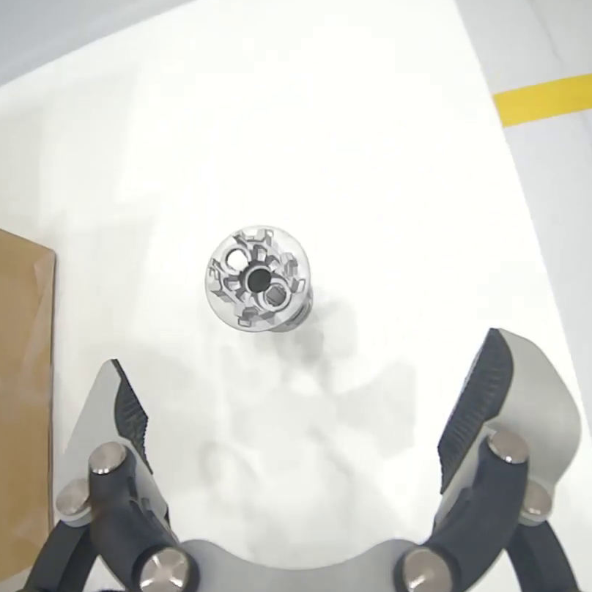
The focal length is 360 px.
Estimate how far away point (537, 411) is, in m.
0.078
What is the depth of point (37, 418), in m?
0.248
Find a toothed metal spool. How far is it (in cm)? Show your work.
Location: (257, 280)
Edge pixels: (257, 226), (260, 331)
Size in pixels = √((260 − 257)² + (331 − 226)²) = 105 px
Real size ≈ 5.7 cm
Distance from the camera = focal length × real size / size in pixels = 360 × 5.7 / 105 = 19.5 cm
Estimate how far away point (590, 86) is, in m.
0.849
